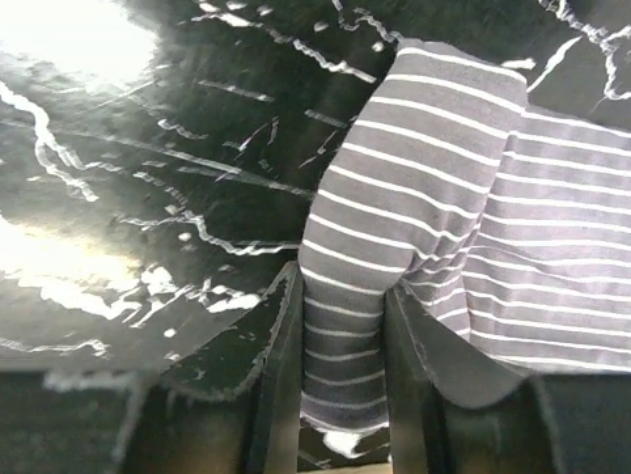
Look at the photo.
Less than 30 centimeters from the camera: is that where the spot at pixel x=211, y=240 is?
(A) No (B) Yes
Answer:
(B) Yes
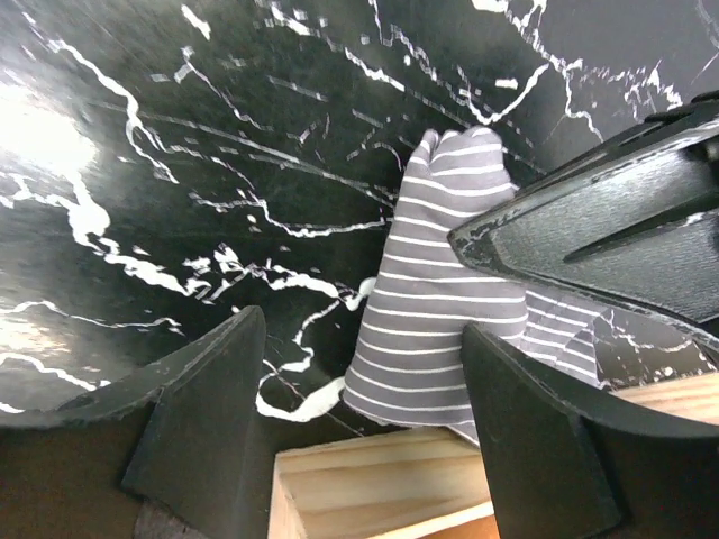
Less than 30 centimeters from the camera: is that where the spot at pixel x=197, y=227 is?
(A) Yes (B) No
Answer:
(A) Yes
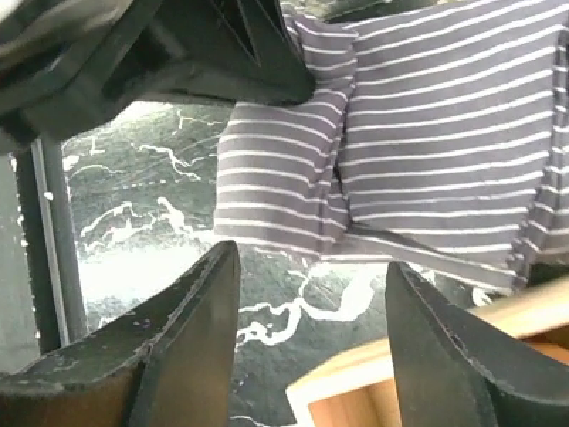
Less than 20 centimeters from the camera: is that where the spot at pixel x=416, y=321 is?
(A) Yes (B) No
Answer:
(A) Yes
